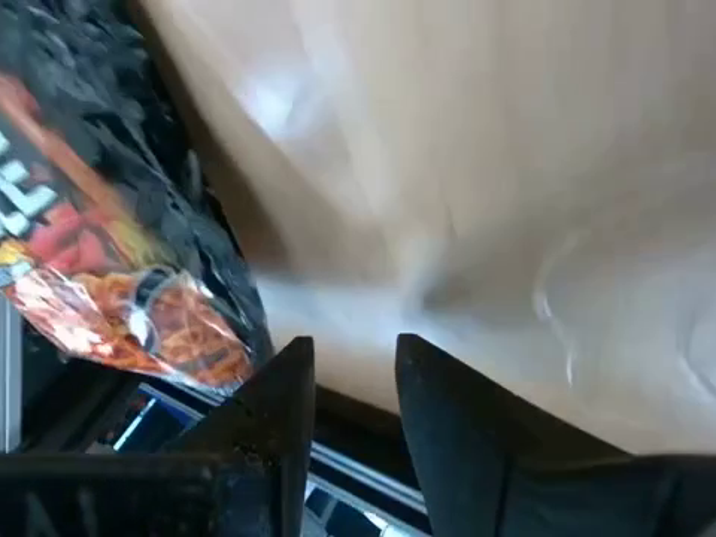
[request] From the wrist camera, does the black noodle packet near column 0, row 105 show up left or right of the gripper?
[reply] left
